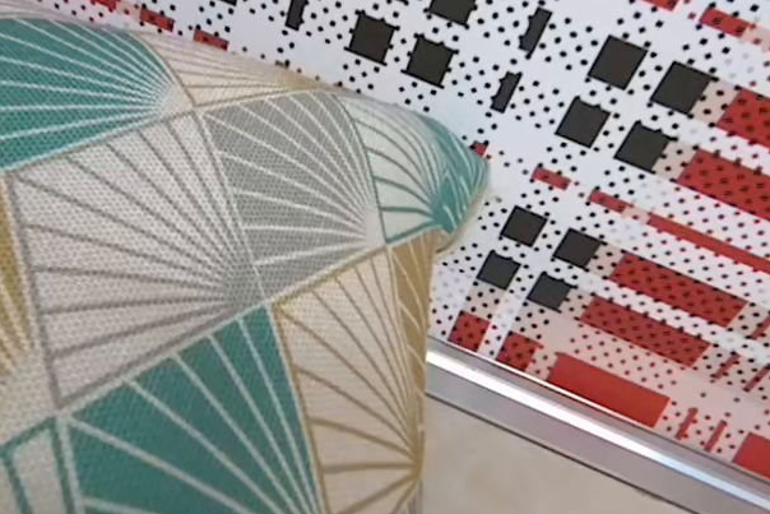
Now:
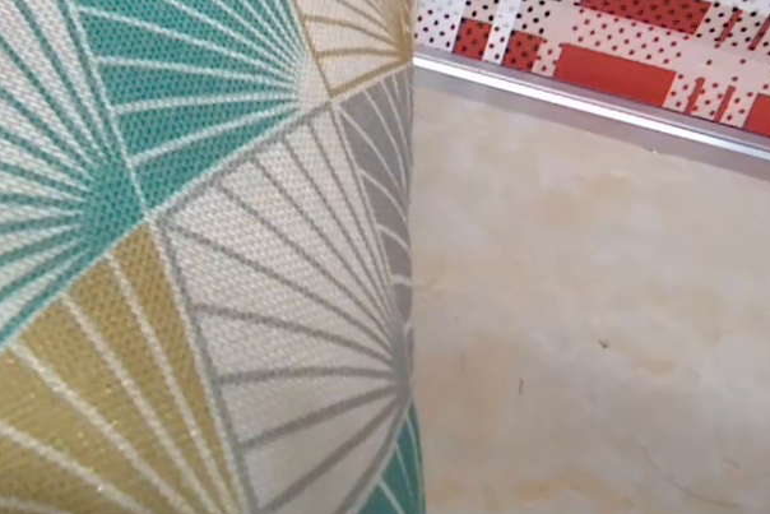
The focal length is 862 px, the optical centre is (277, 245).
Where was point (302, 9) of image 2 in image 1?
[322, 458]
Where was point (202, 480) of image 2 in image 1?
out of view
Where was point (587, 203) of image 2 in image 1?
out of view
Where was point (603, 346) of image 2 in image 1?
out of view
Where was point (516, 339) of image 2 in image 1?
out of view
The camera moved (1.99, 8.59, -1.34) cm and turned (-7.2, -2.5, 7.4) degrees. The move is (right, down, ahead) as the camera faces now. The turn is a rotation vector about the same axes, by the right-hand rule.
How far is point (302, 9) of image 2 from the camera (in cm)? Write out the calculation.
In image 1: (322, 458)
Lens distortion: small, but non-square pixels can throw off triangulation
Estimated depth: about 25.0 cm
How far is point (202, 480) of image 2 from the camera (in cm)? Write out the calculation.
In image 1: out of view, so can't triangulate
Estimated depth: about 17.0 cm
